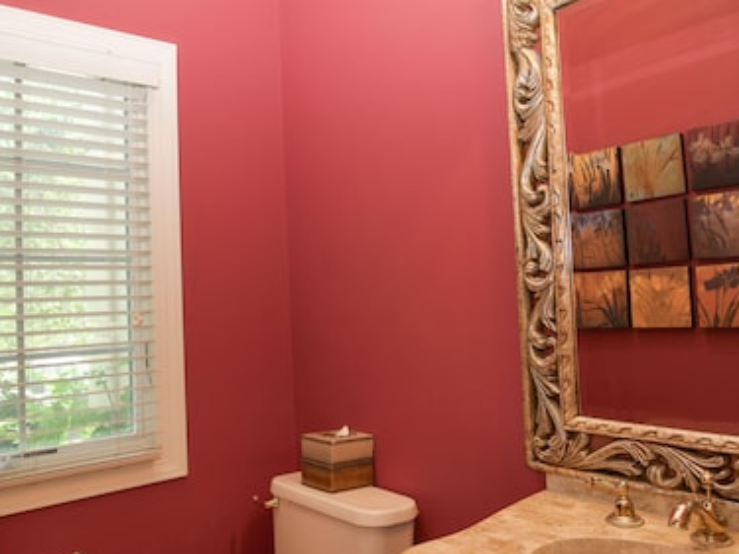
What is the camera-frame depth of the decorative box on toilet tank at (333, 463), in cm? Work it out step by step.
Opposite edges: (300, 459), (374, 459)
True size across the view ≈ 21.0 cm
Size in the image = 374 - 300 = 74 px
Focal length ≈ 600 px
Distance from the camera = focal length * true size / size in the image = 600 * 21.0 / 74 = 170.3 cm
